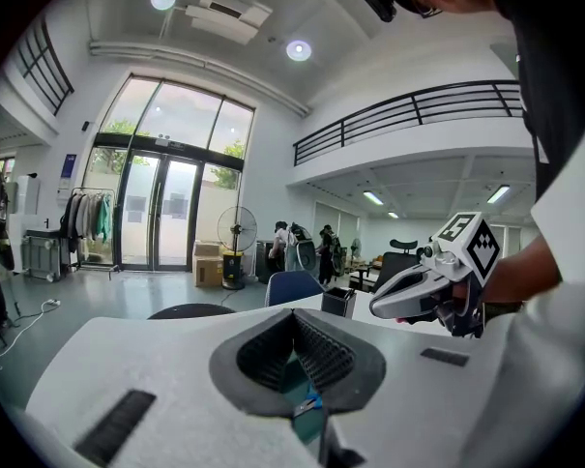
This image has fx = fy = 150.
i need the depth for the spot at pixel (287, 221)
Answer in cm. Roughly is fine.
~421 cm
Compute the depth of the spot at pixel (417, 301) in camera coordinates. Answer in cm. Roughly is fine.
~13 cm
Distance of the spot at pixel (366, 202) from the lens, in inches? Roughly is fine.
~211 in
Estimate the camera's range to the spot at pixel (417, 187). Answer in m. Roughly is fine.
~3.07 m
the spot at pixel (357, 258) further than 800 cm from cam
No
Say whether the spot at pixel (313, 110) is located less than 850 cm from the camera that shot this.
Yes
